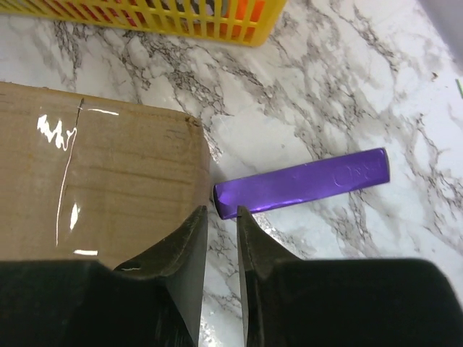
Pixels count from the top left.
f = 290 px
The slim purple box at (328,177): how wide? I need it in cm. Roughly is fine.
about 4 centimetres
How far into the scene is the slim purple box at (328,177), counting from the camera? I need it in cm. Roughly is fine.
about 30 centimetres
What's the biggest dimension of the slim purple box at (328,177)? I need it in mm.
about 188 millimetres
